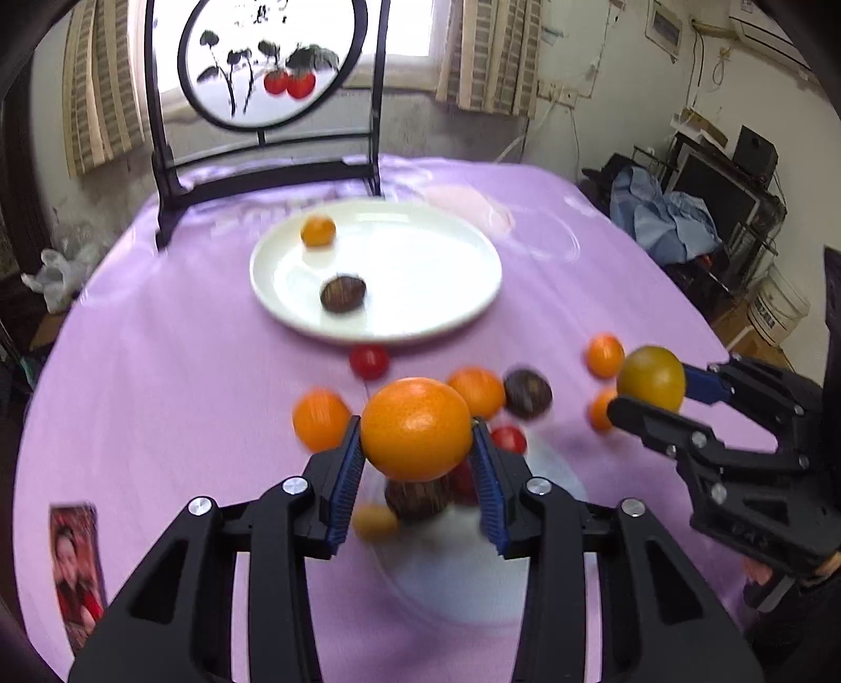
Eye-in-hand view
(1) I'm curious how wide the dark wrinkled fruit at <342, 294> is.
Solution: 41 millimeters
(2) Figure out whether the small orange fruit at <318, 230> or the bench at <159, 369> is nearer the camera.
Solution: The bench
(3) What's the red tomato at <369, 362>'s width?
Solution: 31 millimeters
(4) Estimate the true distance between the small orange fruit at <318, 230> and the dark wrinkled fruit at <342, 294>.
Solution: 117 millimeters
